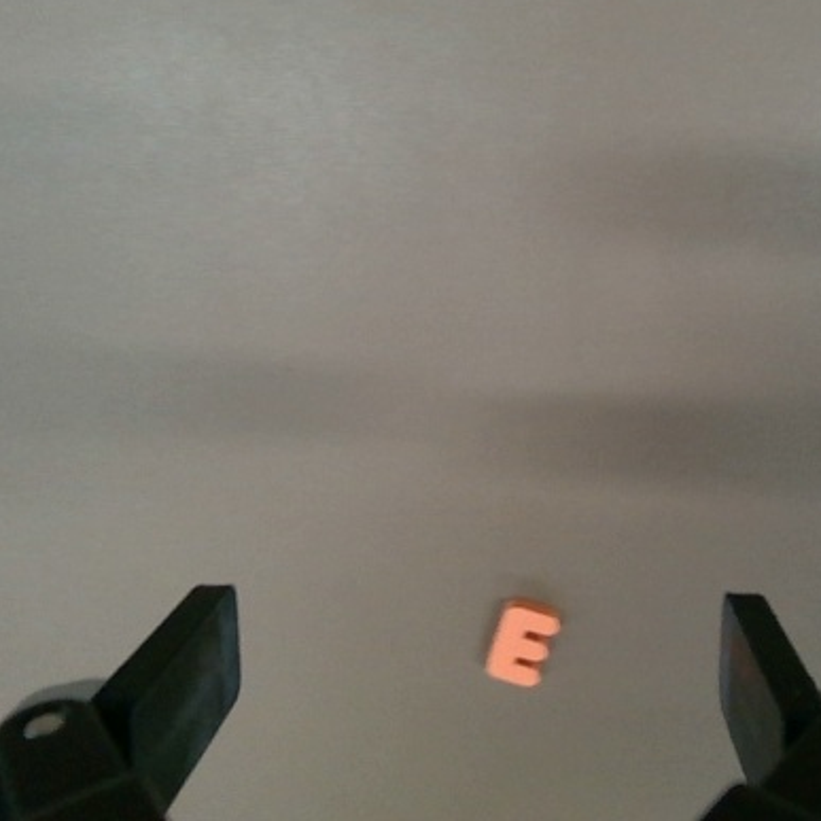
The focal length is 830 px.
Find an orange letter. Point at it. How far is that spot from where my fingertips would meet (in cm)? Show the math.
Where the fingertips would meet: at (481, 631), depth ≈ 16.4 cm
Orange letter: at (529, 624), depth ≈ 31.2 cm
Ahead = object depth − fingertip depth = 31.2 − 16.4 = 14.8 cm
Right of the fingertips ≈ 0.9 cm
Down from the fingertips ≈ 5.3 cm
Distance = √(ahead² + right² + down²) = √(14.8² + 0.9² + 5.3²) = 15.7 cm
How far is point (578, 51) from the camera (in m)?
0.277
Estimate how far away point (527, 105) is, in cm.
28.0
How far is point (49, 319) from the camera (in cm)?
29.7
